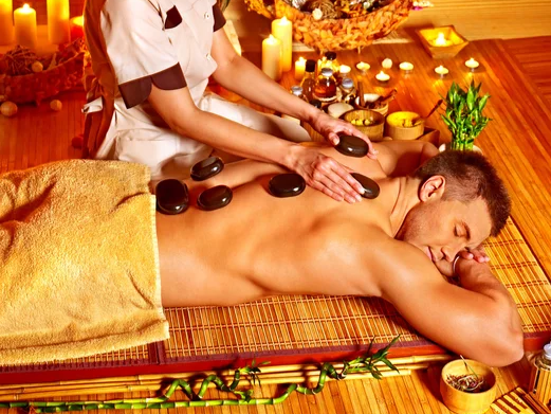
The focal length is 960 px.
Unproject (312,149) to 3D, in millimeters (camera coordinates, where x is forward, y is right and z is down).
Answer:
(2966, 114, -177)

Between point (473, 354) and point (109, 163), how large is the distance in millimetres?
1259

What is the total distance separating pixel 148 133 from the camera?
3.33 meters

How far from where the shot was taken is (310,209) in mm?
2829

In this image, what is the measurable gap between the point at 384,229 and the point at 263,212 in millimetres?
366

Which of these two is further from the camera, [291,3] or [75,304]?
[291,3]

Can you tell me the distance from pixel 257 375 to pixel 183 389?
0.23 meters

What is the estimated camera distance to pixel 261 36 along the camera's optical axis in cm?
484

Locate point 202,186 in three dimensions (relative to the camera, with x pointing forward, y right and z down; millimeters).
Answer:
(2988, -228, -63)

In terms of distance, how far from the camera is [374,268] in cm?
275

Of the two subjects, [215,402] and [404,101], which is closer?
[215,402]

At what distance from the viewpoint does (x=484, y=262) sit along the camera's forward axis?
3051 mm

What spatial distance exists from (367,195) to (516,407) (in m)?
0.78

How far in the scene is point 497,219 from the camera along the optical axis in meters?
2.88

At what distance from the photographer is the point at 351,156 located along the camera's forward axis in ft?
10.00

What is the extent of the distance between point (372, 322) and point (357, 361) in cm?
15

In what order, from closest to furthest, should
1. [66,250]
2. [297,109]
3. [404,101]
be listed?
1. [66,250]
2. [297,109]
3. [404,101]

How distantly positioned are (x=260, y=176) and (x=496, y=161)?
1.36m

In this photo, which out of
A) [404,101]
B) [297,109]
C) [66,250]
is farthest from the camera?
[404,101]

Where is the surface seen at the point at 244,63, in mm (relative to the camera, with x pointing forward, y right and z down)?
(3581, -115, -538)

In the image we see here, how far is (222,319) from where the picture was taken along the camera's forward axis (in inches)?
119

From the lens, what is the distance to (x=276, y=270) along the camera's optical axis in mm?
2803
